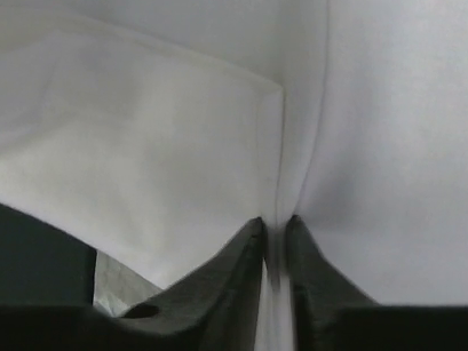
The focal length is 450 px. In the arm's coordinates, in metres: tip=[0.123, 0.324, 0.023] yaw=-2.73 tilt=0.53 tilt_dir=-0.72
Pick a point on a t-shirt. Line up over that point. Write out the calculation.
T-shirt: pixel (465, 77)
Spot straight below the gripper: (278, 226)
Error right in the image ≈ 0.054 m
Error up in the image ≈ 0.053 m
Image right, in the arm's axes = (cos(yaw), sin(yaw)) = (cos(-2.73), sin(-2.73)) = (-0.916, -0.400)
Image up, in the arm's axes = (-sin(yaw), cos(yaw)) = (0.400, -0.916)
Move = error right × image right + error up × image up = 0.054 × (-0.916, -0.400) + 0.053 × (0.400, -0.916) = (-0.028, -0.070) m
Target = tip + move = (0.123, 0.324) + (-0.028, -0.070) = (0.095, 0.254) m
Distance to move = √((-0.028)² + (-0.070)²) = 0.075 m
Lined up before the move (within 0.02 m)? 0.075 ≥ 0.02, so no
